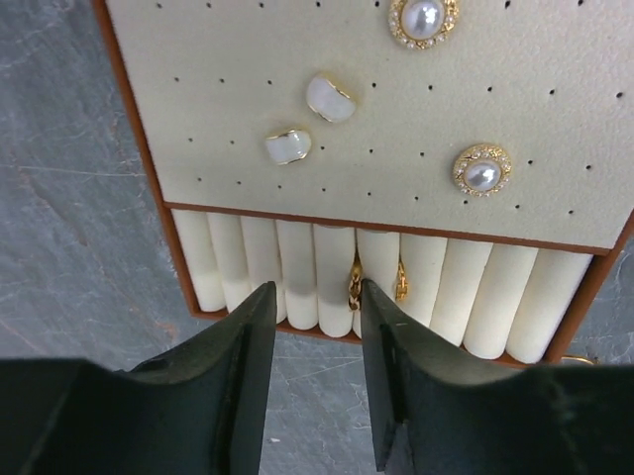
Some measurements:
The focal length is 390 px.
Operator: If a robot sorting these two by position mixed up its rule and ordered them left-to-right instead of right-to-left, which comes first, the pearl stud earring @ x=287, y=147 or the jewelry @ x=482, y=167?
Robot: The pearl stud earring.
Operator: To line the jewelry up horizontally with the pearl stud earring in the image, which way should it slide, right or left?
Robot: Left.
